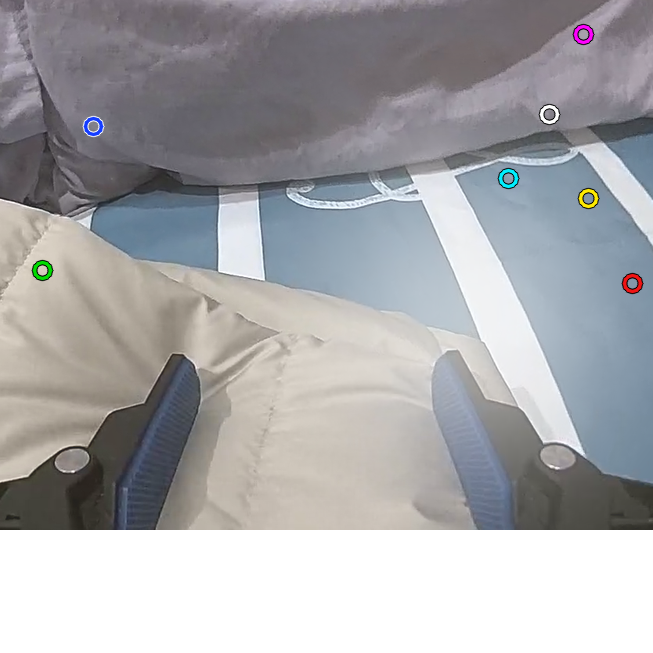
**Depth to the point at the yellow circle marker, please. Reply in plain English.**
The camera is separated from the point at the yellow circle marker by 281 mm.

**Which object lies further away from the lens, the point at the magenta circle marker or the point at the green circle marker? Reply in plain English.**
In terms of distance to the camera, between the point at the magenta circle marker and the point at the green circle marker the larger belongs to the point at the magenta circle marker.

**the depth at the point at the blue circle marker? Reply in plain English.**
The z-distance from the camera to the point at the blue circle marker is 288 mm.

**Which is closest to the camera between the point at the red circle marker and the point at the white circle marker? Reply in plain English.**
Comparing the point at the red circle marker with the point at the white circle marker, the nearer to the camera is the point at the red circle marker.

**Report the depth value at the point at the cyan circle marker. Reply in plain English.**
The camera sees the point at the cyan circle marker at a depth of 303 mm.

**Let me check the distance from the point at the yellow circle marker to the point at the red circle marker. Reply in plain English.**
The straight-line distance between the point at the yellow circle marker and the point at the red circle marker is 72 mm.

